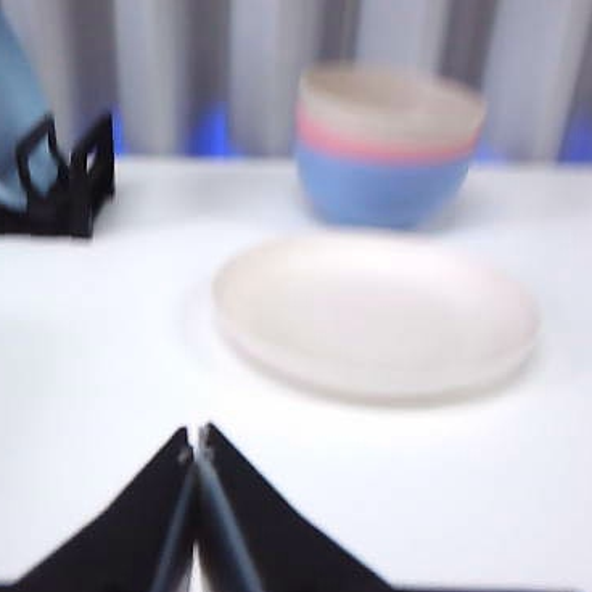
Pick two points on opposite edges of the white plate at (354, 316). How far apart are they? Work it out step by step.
Actual span: about 18.8 cm
Edges: (216, 310), (538, 324)
Span in the image = sqrt((538 - 216)^2 + (324 - 310)^2) = 322 px
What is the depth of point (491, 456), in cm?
36.2
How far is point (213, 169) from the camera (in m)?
0.757
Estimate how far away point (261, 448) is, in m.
0.367
